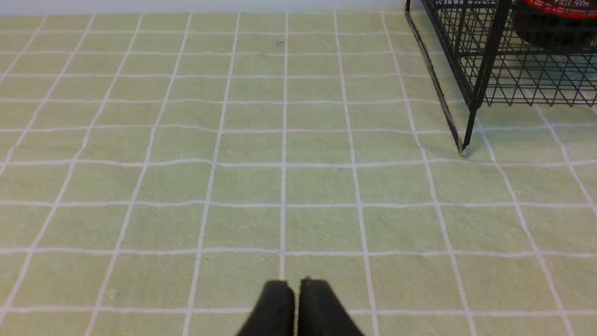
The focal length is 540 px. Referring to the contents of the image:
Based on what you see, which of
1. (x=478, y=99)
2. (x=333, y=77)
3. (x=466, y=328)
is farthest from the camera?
(x=333, y=77)

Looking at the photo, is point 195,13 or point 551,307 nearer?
point 551,307

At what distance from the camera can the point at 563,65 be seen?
1.556 feet

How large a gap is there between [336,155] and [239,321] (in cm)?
14.7

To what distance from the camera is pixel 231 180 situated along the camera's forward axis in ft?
1.153

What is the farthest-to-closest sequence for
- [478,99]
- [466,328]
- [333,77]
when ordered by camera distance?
[333,77] > [478,99] > [466,328]

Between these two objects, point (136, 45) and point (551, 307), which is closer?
point (551, 307)

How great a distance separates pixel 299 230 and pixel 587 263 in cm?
16.3

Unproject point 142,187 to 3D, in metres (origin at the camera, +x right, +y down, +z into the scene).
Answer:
(-0.100, 0.013, 0.343)

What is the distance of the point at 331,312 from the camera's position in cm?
9.6

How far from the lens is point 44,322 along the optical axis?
0.866 feet

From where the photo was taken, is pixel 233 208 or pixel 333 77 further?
pixel 333 77

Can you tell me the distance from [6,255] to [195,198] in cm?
11.0

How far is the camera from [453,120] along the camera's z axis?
40.7 cm

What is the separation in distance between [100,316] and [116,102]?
0.656 ft

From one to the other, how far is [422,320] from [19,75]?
0.373 m

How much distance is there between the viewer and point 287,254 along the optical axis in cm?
30.5

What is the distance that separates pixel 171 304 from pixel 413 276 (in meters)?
0.131

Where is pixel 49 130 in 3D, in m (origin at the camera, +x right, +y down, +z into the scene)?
(-0.180, -0.027, 0.386)

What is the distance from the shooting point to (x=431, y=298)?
28.5 cm

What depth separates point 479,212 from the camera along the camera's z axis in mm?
335

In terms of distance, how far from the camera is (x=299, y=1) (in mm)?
545

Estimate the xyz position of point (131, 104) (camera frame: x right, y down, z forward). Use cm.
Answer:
(-13.0, -4.9, 41.6)
